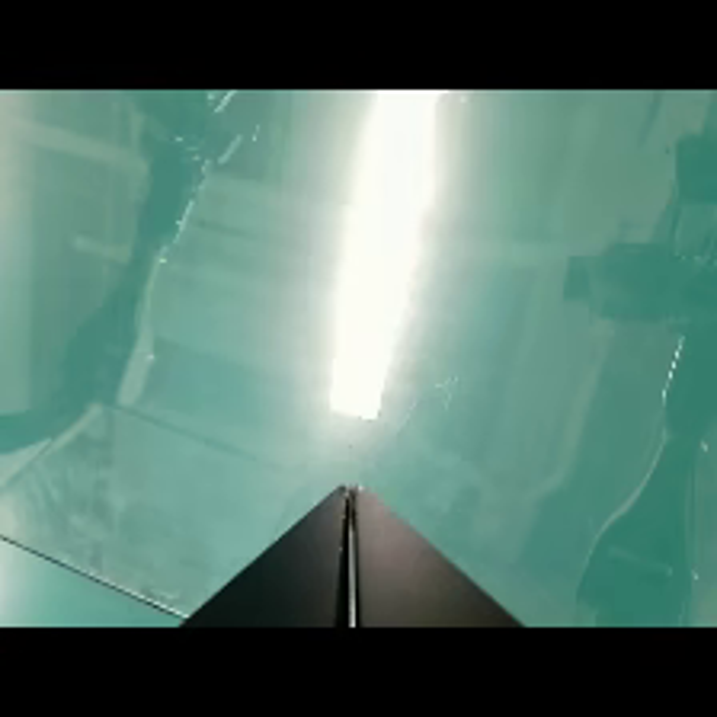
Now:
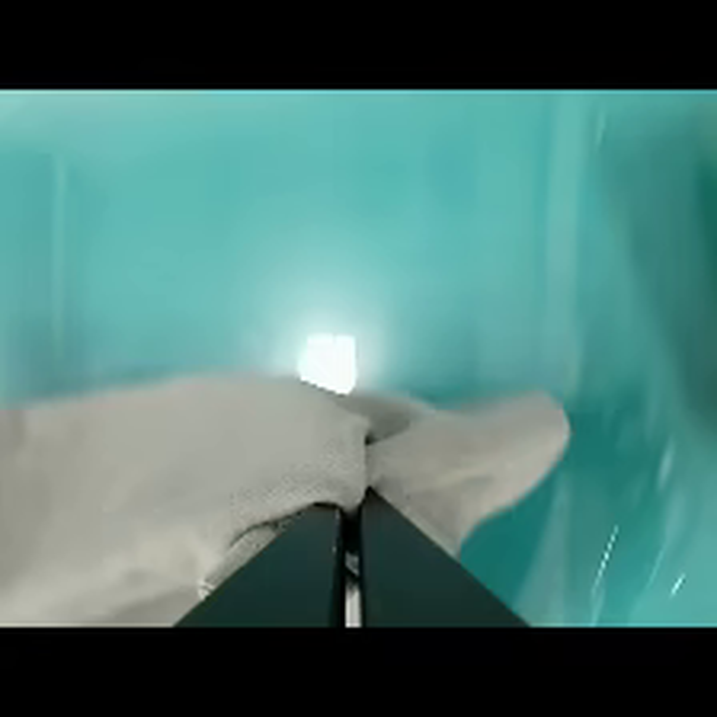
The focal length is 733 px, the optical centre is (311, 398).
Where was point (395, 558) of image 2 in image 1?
on the gripper
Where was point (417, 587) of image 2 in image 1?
on the gripper
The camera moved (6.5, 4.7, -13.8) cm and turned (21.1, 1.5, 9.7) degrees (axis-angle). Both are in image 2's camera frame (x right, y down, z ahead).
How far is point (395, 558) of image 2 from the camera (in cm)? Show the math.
In image 1: it moves with the camera, so can't triangulate
Depth ≈ 12.6 cm
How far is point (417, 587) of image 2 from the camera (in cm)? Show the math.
In image 1: it moves with the camera, so can't triangulate
Depth ≈ 11.4 cm
